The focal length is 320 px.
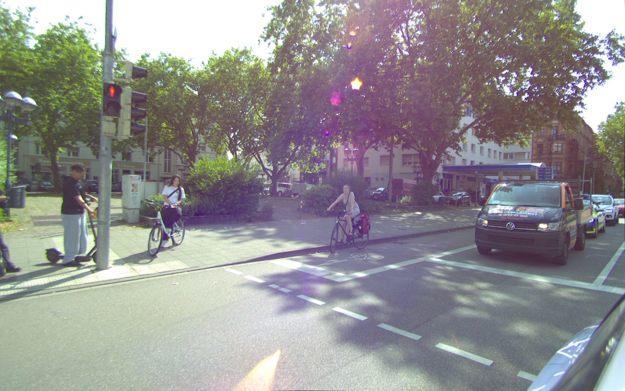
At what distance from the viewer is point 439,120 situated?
62.7 ft

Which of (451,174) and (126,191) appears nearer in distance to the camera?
(126,191)

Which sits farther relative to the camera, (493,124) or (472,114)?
(472,114)

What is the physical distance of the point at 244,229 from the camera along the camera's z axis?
1049 cm

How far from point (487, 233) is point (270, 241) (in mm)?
5492

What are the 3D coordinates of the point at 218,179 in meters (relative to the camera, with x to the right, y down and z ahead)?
(-3.33, -0.43, 12.01)

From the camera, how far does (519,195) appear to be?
9117mm

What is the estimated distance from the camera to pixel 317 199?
16254 millimetres

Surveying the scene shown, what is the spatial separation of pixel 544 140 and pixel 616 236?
205 feet

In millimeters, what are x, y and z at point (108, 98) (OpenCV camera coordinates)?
(-3354, -1499, 5433)

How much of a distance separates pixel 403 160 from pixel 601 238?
38049 millimetres

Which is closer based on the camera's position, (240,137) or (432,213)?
(432,213)

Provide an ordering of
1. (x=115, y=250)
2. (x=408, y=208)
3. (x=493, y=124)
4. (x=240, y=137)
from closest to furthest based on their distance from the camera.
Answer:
(x=115, y=250) → (x=408, y=208) → (x=493, y=124) → (x=240, y=137)

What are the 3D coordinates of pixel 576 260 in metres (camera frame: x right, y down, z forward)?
(6.36, 1.57, 7.67)

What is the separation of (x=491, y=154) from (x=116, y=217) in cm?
6559

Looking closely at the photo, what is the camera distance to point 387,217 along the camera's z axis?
1630 cm

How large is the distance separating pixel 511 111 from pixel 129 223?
2520 centimetres

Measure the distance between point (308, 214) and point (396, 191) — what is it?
20573 millimetres

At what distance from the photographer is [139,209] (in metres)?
11.8

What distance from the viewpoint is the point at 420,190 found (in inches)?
955

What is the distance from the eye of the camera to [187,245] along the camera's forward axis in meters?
7.95

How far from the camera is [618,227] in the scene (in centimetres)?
1562

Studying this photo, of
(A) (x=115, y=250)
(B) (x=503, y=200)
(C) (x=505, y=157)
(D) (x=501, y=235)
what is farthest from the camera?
(C) (x=505, y=157)
